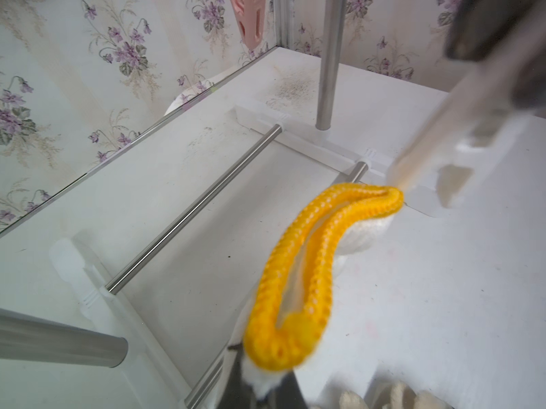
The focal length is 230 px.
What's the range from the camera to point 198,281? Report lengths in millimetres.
It's roughly 302 millimetres from the lens.
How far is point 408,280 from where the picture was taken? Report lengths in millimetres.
Maybe 283 millimetres.
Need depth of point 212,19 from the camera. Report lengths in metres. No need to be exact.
The camera is 0.54 metres from point 212,19.
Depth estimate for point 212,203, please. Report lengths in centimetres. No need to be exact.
Roughly 37 centimetres from the viewpoint.
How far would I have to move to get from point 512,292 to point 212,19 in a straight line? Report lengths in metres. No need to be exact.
0.70 metres
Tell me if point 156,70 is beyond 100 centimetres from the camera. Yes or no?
No
